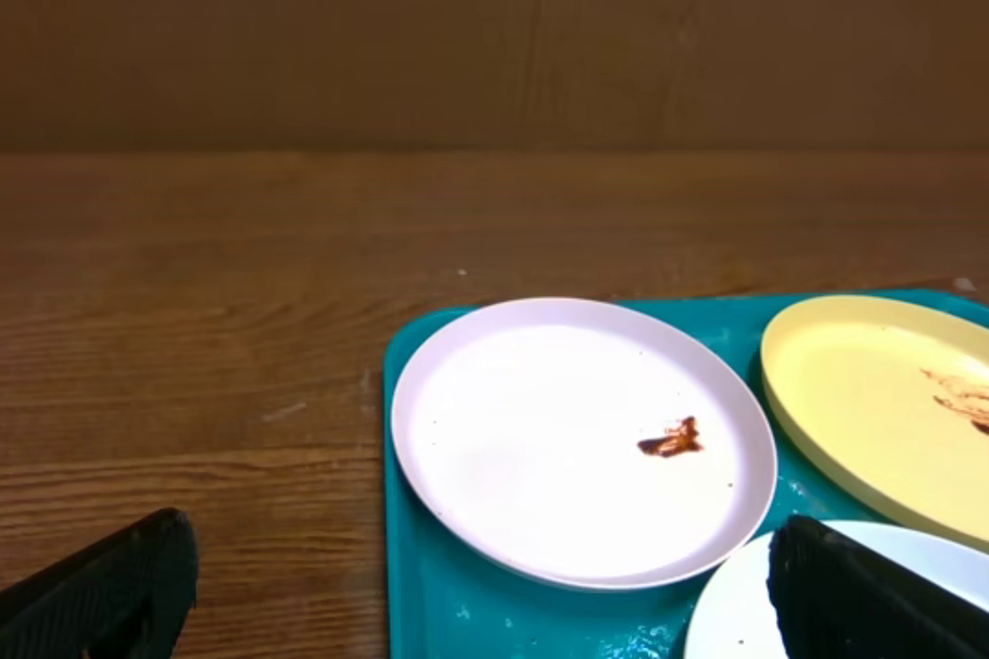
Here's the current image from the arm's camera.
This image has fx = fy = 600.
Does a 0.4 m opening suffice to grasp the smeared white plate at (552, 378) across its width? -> Yes.
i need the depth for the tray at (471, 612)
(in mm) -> 238 mm.
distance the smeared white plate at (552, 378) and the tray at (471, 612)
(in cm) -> 14.0 cm.
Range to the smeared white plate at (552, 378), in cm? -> 33.9 cm.
